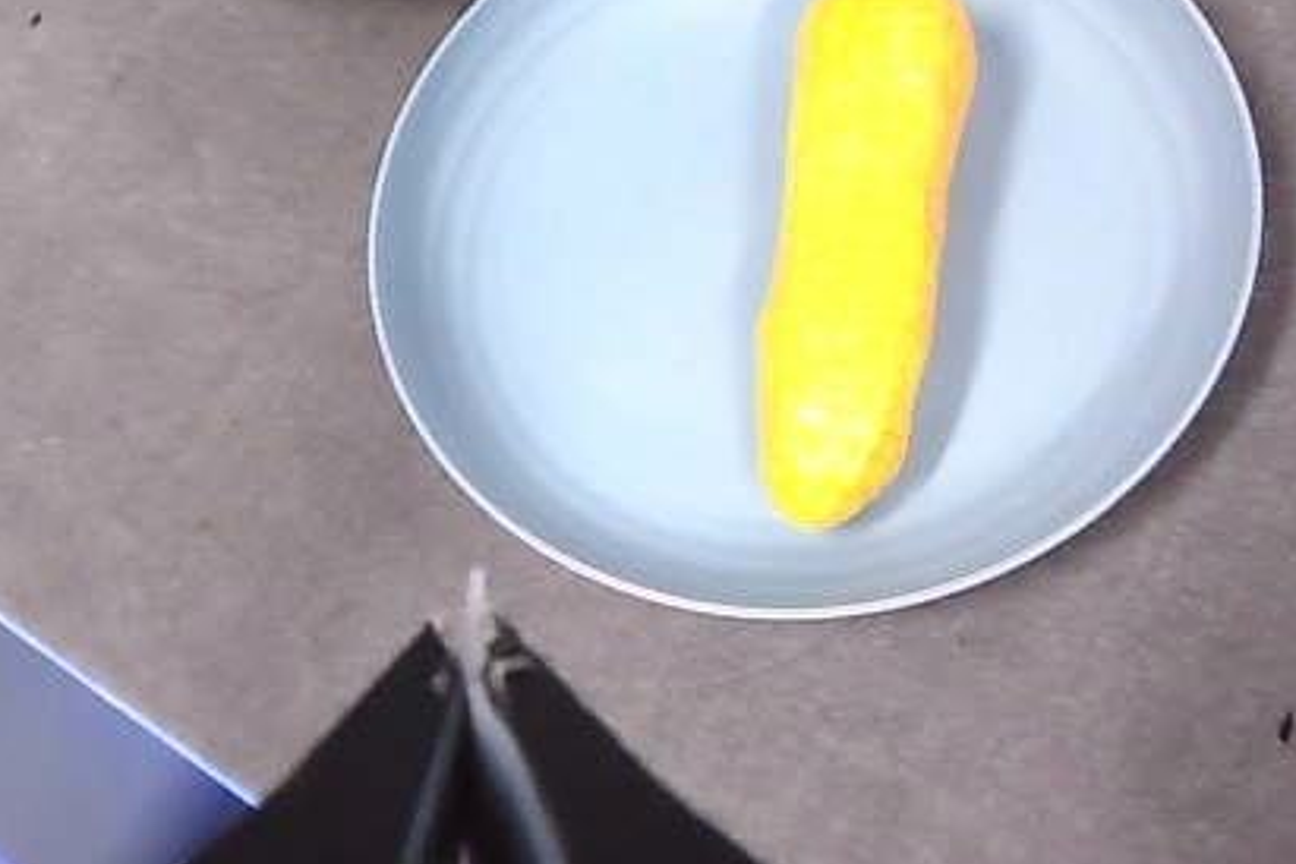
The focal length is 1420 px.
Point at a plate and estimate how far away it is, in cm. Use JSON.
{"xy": [509, 231], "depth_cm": 36.3}
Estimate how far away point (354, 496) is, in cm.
35.5
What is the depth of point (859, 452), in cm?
29.5
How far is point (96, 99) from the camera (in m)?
0.431
